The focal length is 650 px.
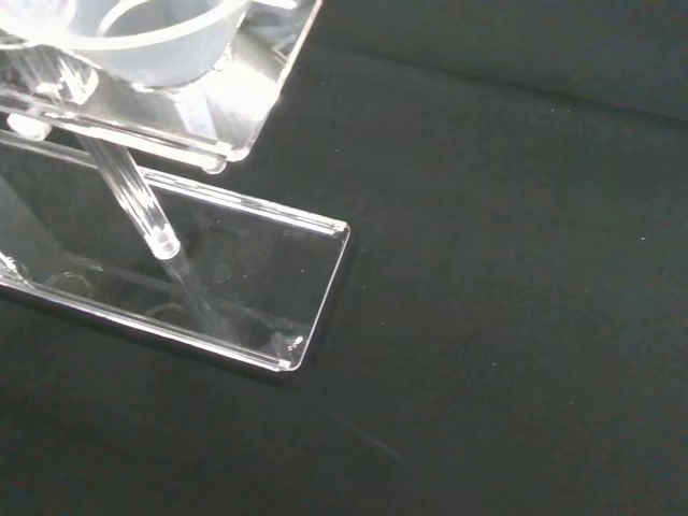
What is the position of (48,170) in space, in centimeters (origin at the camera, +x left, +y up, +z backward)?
(19.0, 5.7, -42.1)

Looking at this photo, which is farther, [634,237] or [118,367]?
[634,237]

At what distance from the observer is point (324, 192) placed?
1.344ft

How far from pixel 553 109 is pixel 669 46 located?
0.101m

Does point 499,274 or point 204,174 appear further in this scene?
point 204,174

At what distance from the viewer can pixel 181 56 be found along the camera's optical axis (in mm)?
188

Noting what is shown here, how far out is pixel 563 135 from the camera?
42.4 centimetres

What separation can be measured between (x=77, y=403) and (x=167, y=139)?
0.206 m

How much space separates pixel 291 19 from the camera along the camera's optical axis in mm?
223

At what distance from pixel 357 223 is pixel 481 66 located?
0.150 metres

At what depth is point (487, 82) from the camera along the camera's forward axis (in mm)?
447

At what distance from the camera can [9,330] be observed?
1.223ft

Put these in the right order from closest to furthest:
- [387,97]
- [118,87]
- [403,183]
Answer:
1. [118,87]
2. [403,183]
3. [387,97]

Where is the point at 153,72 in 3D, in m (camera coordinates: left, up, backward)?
(0.057, 0.055, -0.194)

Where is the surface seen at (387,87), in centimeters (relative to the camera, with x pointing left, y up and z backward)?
(-2.7, 11.7, -44.7)

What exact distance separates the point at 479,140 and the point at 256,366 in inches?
7.97

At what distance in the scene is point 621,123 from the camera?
428 mm

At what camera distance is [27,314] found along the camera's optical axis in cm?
37.7

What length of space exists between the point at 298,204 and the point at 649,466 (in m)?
0.239

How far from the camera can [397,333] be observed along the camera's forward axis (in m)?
0.365

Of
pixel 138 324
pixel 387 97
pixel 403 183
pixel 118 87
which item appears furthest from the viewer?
pixel 387 97

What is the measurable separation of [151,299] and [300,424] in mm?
113
